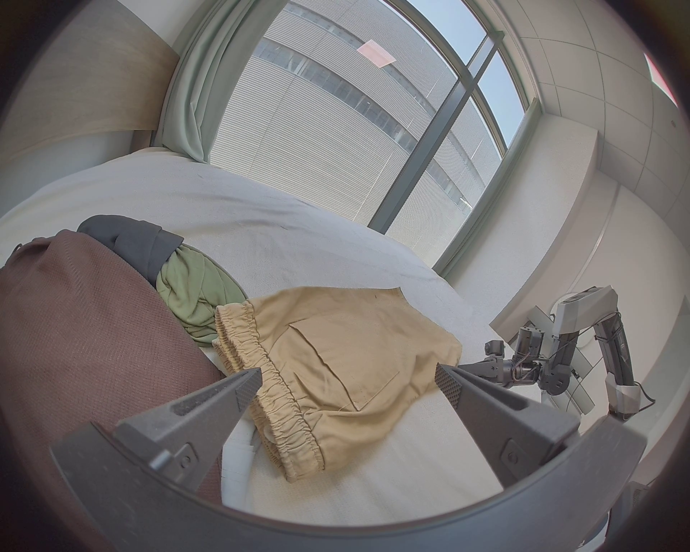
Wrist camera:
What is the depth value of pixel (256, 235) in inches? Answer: 15.4 in
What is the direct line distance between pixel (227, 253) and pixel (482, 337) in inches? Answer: 35.3 in
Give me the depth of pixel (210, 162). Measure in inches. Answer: 31.1 in
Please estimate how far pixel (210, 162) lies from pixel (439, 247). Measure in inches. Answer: 87.0 in
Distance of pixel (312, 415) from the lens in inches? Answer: 4.9 in
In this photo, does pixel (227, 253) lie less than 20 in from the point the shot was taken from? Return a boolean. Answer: true
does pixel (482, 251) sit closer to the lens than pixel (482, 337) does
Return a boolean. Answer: false
